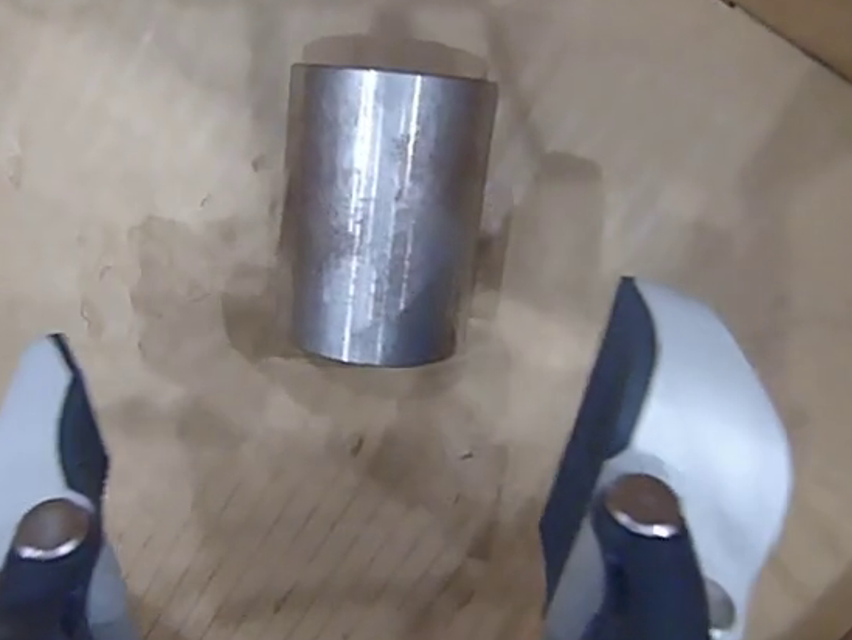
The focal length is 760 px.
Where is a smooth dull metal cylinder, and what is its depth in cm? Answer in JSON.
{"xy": [388, 194], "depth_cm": 13.2}
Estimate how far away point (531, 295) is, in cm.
16.7
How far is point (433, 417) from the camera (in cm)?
17.7
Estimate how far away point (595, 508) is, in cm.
8.1
